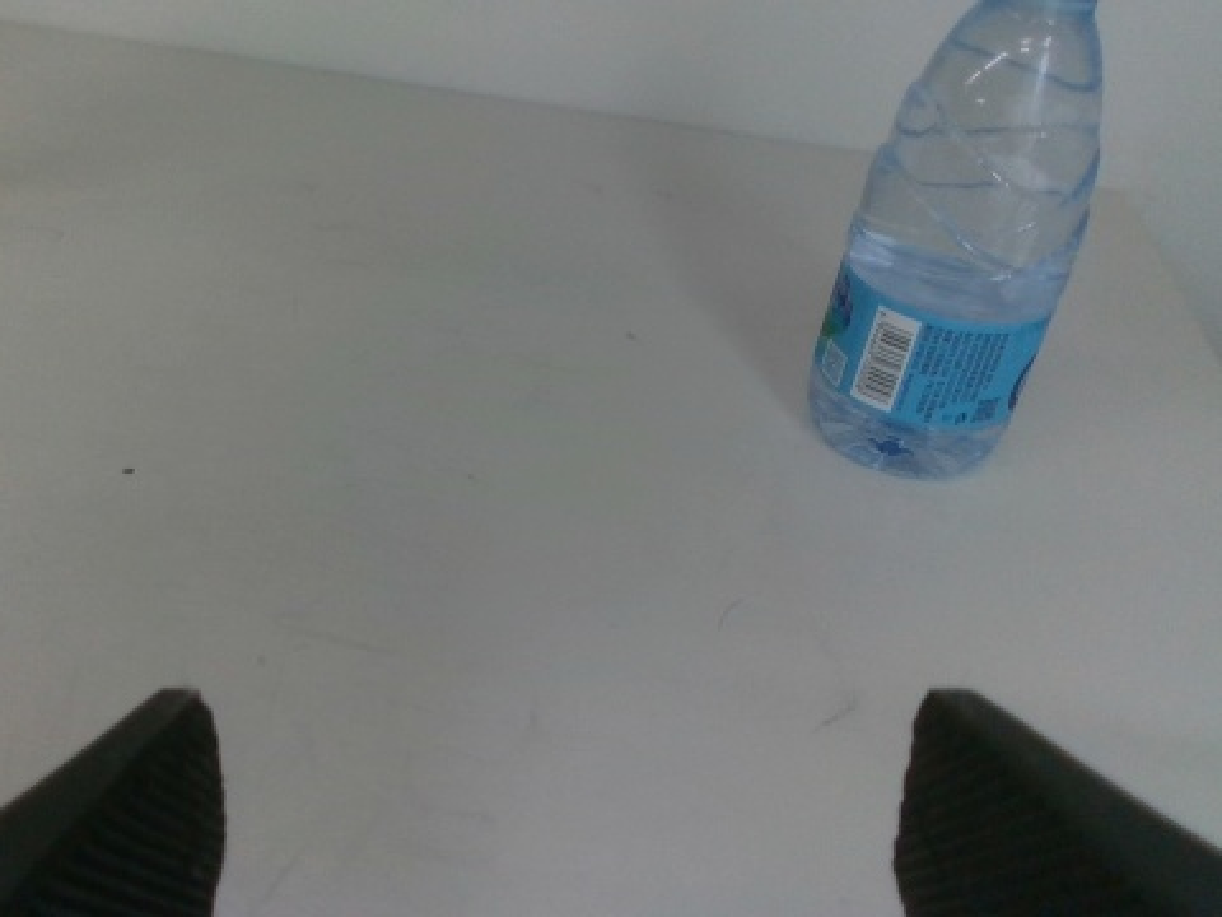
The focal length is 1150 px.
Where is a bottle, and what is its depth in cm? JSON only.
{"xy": [971, 217], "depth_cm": 32.3}
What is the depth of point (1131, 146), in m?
0.564
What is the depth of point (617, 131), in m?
0.585
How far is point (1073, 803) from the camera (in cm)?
9.0
